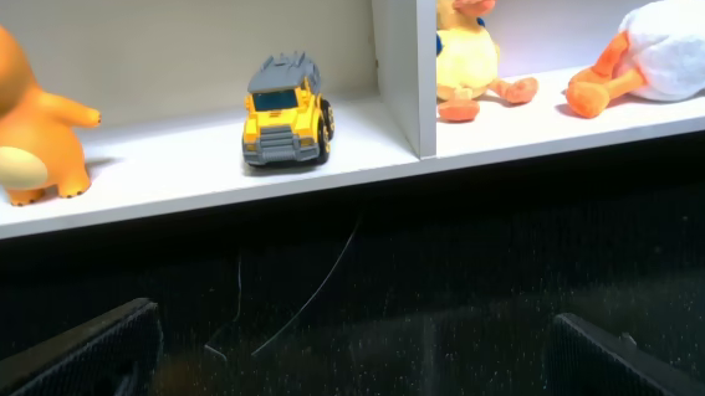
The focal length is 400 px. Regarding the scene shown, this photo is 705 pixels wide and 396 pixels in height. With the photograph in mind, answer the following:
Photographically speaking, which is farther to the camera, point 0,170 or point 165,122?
point 165,122

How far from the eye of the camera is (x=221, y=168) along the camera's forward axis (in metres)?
0.33

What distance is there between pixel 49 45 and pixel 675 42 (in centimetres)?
55.9

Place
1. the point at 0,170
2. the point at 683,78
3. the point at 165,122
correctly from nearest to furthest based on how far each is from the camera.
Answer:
the point at 0,170 < the point at 683,78 < the point at 165,122

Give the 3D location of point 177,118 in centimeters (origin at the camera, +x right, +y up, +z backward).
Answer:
(-19.9, 9.0, -44.9)

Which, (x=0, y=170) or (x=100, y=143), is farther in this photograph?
(x=100, y=143)

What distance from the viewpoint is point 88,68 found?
421 mm

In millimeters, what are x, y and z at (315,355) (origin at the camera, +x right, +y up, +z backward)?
(-26, -109, -273)

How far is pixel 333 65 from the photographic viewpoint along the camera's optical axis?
45.1 centimetres

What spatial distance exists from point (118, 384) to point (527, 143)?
293 mm

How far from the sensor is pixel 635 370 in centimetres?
7.2

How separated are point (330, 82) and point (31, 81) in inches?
10.95

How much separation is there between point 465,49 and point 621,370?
31.3cm

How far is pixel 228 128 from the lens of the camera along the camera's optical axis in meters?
0.40

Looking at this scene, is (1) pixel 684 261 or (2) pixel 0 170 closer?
(2) pixel 0 170

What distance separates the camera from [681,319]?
0.888 feet

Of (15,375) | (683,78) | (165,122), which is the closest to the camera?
(15,375)

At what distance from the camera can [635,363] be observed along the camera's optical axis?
74 mm

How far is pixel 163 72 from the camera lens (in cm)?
43.3

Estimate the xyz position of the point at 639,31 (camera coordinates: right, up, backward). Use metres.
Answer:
(0.215, 0.125, -0.314)

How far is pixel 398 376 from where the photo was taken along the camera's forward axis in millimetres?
254

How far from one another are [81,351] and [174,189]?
25.4 cm

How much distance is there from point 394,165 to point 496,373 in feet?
0.50
